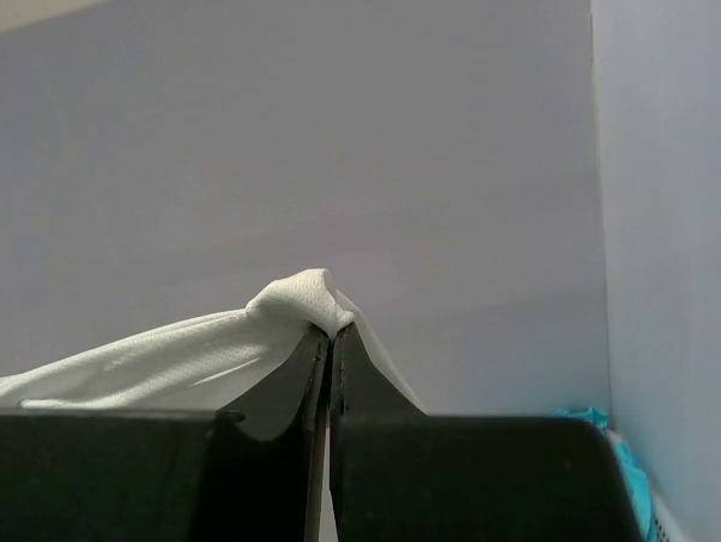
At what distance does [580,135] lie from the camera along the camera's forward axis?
68.4 cm

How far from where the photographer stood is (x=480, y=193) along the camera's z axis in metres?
0.725

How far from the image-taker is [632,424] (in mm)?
735

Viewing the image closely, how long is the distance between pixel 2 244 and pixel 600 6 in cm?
103.0

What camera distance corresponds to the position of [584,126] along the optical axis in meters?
0.679

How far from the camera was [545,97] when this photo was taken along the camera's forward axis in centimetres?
67.2

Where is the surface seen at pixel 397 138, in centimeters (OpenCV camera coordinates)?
(5.6, -19.9, 70.9)

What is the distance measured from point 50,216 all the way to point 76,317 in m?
0.194

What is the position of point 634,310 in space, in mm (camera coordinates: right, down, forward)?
(387, 56, 656)

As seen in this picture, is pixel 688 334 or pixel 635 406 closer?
pixel 688 334

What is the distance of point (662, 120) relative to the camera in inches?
20.08

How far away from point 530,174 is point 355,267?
309 millimetres

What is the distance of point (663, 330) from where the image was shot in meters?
0.582

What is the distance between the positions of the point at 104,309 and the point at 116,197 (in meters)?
0.218

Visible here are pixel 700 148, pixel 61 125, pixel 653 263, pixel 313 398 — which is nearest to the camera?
pixel 313 398

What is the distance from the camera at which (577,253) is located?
2.428ft

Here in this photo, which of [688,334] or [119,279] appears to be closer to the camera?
[688,334]

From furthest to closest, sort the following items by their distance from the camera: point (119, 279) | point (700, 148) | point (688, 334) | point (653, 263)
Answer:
point (119, 279) → point (653, 263) → point (688, 334) → point (700, 148)

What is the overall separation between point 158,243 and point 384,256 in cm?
39.1

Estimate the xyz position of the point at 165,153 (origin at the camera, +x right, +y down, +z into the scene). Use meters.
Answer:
(-0.314, -0.190, 0.749)

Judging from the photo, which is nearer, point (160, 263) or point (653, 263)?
point (653, 263)

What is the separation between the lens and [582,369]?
804mm

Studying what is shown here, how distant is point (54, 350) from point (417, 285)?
71.8 cm
